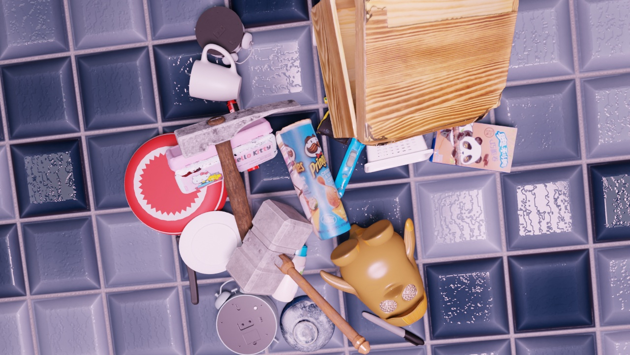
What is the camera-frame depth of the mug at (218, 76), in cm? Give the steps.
Edge pixels: (214, 44), (214, 101)
True size across the view ≈ 11.1 cm
Size in the image = 101 - 44 = 57 px
Focal length ≈ 450 px
Distance from the camera = focal length × true size / size in the image = 450 × 11.1 / 57 = 87.6 cm
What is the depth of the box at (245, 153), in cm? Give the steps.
Edge pixels: (172, 170), (274, 136)
True size across the view ≈ 20.6 cm
Size in the image = √((274 - 172)² + (170 - 136)²) = 108 px
Distance from the camera = focal length × true size / size in the image = 450 × 20.6 / 108 = 85.8 cm
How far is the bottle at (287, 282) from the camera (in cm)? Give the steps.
Edge pixels: (307, 246), (277, 300)
True size across the view ≈ 12.4 cm
Size in the image = √((307 - 277)² + (300 - 246)²) = 62 px
Distance from the camera = focal length × true size / size in the image = 450 × 12.4 / 62 = 90.0 cm
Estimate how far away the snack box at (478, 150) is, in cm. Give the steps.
Edge pixels: (434, 140), (513, 151)
True size across the view ≈ 15.5 cm
Size in the image = √((513 - 434)² + (151 - 140)²) = 80 px
Distance from the camera = focal length × true size / size in the image = 450 × 15.5 / 80 = 87.2 cm
